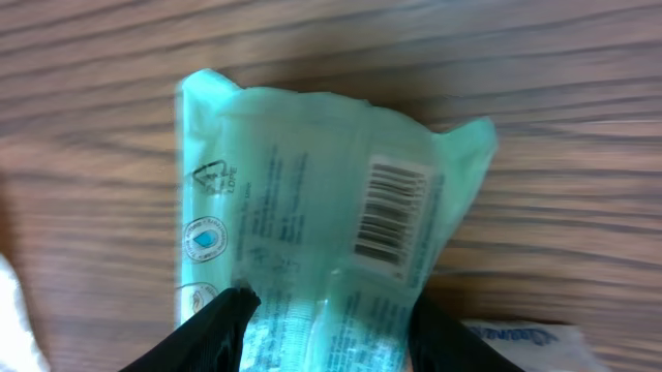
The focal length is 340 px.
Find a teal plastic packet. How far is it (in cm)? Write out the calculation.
Position in the image: (327, 192)
Opposite edges: (181, 212), (437, 257)
Apparent size = √((437 − 181)² + (257 − 212)²) = 260 px
Real size ≈ 7.1 cm
Distance from the camera = focal length × real size / apparent size = 340 × 7.1 / 260 = 9.3 cm
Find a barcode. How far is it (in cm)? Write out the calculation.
Position in the image: (396, 187)
Opposite edges: (379, 269), (401, 162)
Apparent size = √((401 − 379)² + (269 − 162)²) = 109 px
Real size ≈ 2.8 cm
Distance from the camera = focal length × real size / apparent size = 340 × 2.8 / 109 = 8.7 cm
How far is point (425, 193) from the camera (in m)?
0.081
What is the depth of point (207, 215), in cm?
9.2
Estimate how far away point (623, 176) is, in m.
0.092
